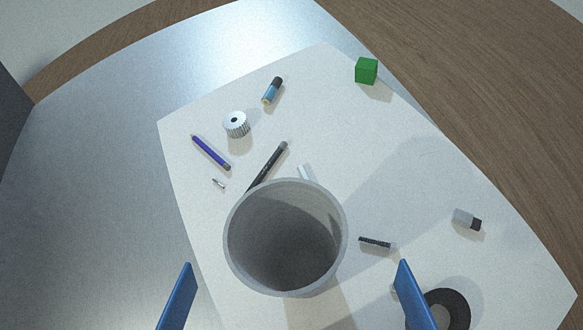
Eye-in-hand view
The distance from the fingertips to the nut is 14cm.
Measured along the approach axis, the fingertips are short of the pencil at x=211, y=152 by 23cm.
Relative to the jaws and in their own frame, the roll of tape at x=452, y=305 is 14cm to the right, 9cm down and 4cm forward.
